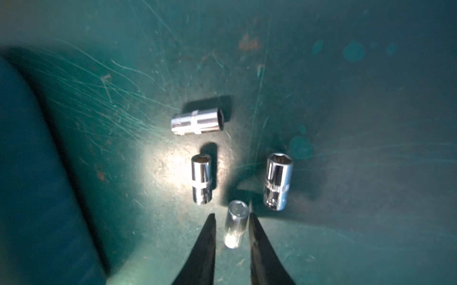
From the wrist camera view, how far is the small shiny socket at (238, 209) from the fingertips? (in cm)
1.3 centimetres.

